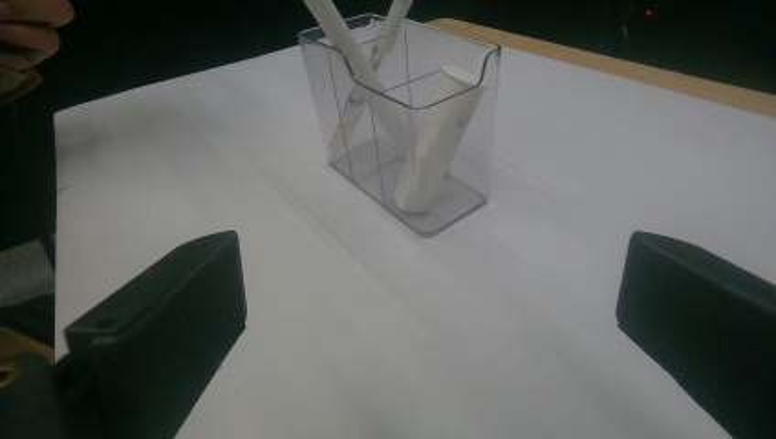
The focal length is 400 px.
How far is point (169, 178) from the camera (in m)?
0.33
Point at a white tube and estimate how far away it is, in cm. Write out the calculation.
Pixel: (427, 165)
Endpoints: (409, 211), (466, 72)
Apparent span = √((466 − 409)² + (211 − 72)²) = 150 px
Actual span ≈ 8.7 cm
Depth = focal length × actual span / apparent span = 400 × 8.7 / 150 = 23.2 cm
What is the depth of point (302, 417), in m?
0.17
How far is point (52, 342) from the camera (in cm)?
30.6
